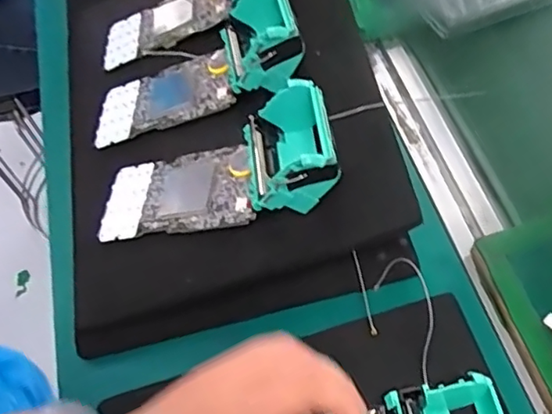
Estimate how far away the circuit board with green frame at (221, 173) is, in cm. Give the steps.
Endpoints: (98, 240), (329, 122)
Real size: about 18.0 cm
Size in the image = sqrt((329 - 98)^2 + (240 - 122)^2) = 259 px
Focal length: about 570 px
Depth = focal length * real size / size in the image = 570 * 18.0 / 259 = 39.6 cm
